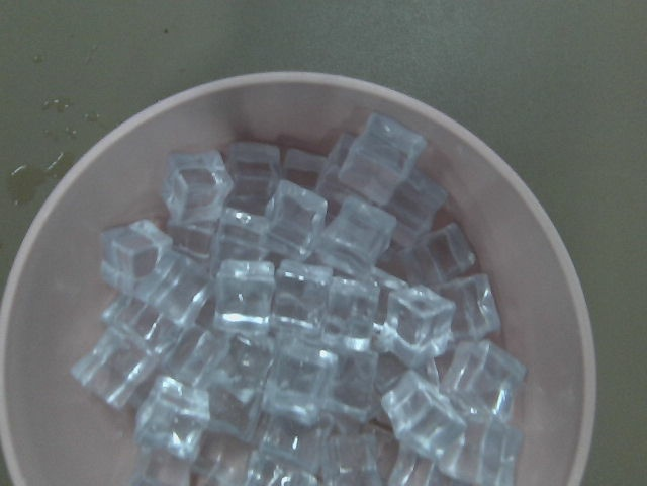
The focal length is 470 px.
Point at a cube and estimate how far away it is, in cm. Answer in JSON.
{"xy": [198, 184], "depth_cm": 19.2}
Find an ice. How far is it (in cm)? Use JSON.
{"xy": [382, 156], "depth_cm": 17.2}
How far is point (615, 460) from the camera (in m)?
0.241
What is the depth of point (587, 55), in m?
0.242
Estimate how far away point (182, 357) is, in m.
0.195
